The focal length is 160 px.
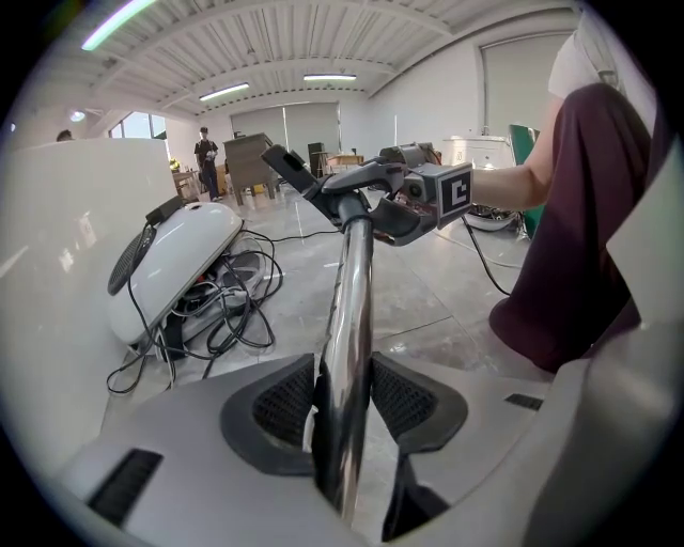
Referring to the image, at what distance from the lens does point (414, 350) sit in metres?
0.259

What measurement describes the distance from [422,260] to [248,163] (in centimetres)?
198.6

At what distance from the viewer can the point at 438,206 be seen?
15.6 cm

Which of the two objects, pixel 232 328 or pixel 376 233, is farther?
pixel 232 328

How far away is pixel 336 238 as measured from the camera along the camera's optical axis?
644mm

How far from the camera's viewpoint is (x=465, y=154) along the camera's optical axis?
4.825 ft

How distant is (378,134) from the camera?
3.904m

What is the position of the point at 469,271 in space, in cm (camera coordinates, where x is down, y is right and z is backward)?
(-1.4, 41.5, -43.2)

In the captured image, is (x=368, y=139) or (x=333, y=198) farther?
(x=368, y=139)

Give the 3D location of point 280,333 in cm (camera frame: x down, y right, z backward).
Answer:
(11.5, -11.6, -30.3)

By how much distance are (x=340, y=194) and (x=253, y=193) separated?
2.762 metres

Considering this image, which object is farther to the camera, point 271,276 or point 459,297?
point 271,276

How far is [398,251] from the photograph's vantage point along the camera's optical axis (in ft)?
1.778

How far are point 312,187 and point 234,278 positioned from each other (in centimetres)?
27.1

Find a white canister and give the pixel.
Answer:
(181, 258)

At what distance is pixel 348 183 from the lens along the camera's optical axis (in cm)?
18.7

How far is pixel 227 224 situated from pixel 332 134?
19.462 feet

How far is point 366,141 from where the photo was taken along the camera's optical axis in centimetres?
443.0
